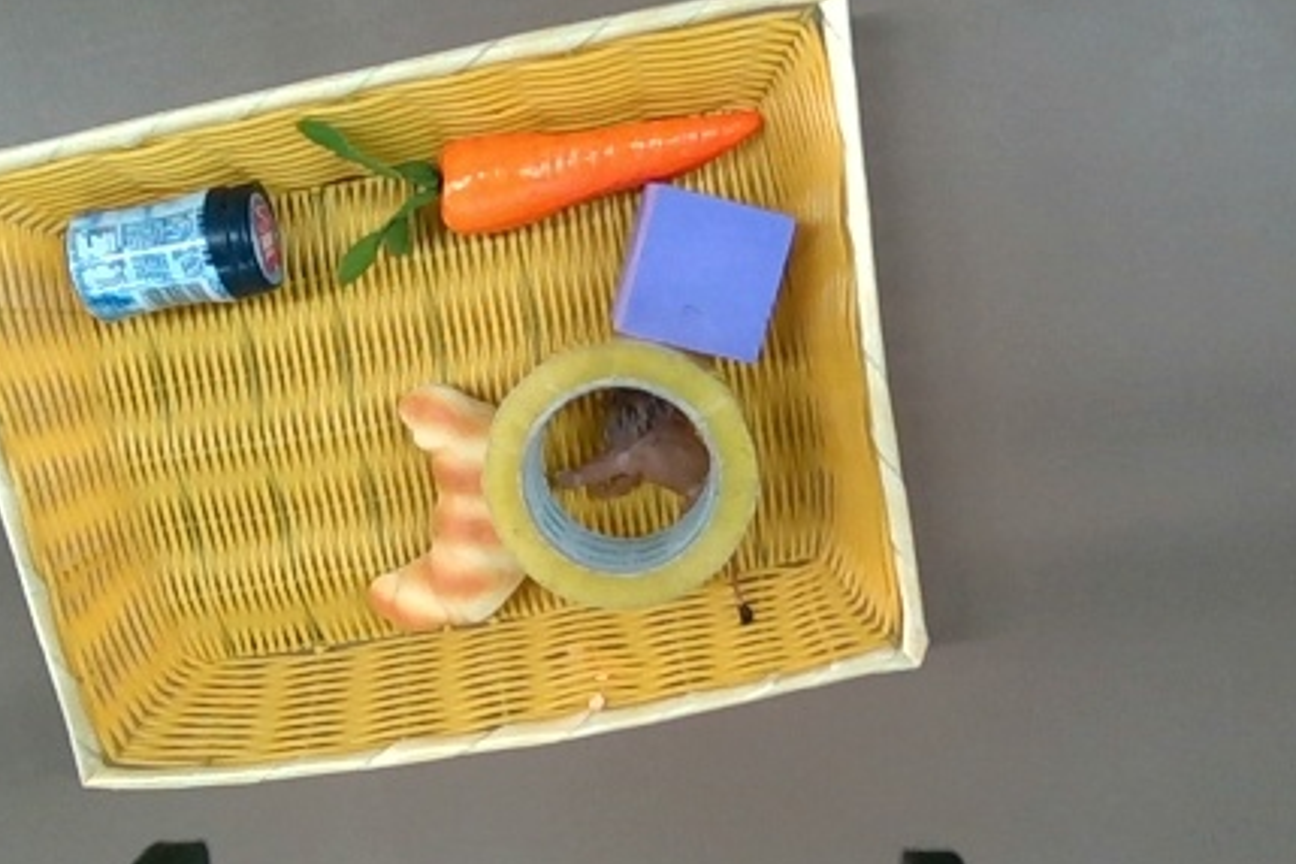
<question>Let's figure out how wide the tape is. Use millimetres.</question>
<answer>109 millimeters</answer>
<question>From this vantage point, how far off is the yellow basket? Use millimetres.</question>
<answer>557 millimeters</answer>
<question>need width of the yellow basket
Use millimetres.</question>
<answer>375 millimeters</answer>
